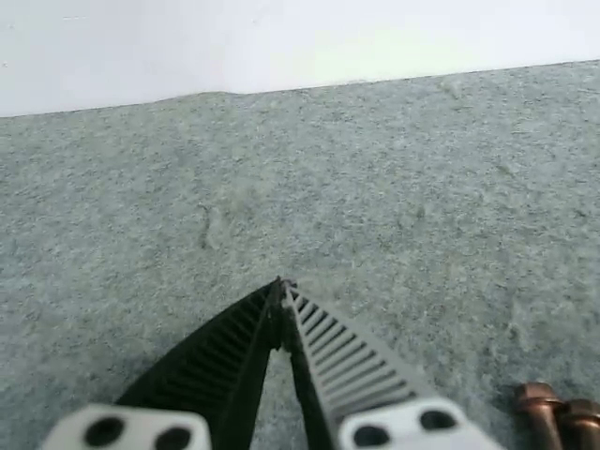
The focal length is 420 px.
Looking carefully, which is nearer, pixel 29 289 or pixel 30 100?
pixel 29 289

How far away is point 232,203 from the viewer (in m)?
0.304

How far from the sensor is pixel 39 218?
31.7cm

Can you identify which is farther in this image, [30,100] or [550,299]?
[30,100]

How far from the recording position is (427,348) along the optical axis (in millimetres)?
207

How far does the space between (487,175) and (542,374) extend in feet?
0.485

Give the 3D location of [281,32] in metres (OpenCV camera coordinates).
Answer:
(-0.017, -0.179, 0.393)

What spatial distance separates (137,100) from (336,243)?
29.8 centimetres

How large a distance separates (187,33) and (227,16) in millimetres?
42

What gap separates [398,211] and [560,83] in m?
0.223

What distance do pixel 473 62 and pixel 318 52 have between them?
0.492 ft

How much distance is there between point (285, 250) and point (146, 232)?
0.101 metres

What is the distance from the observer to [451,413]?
78 mm

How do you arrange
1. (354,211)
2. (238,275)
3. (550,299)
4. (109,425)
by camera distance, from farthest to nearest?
(354,211) → (238,275) → (550,299) → (109,425)

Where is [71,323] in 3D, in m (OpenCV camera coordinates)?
(-0.130, 0.056, 0.242)

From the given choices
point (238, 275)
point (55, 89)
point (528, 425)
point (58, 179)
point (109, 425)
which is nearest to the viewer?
point (109, 425)

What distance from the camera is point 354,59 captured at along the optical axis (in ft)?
1.343

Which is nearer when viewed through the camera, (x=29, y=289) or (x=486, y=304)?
(x=486, y=304)

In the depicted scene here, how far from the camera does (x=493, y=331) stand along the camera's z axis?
210 mm

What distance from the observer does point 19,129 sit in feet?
1.401

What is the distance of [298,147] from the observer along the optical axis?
34.8 cm

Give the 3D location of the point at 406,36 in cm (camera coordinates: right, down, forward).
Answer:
(9.9, -17.5, 39.4)

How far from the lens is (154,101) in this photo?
1.450 ft
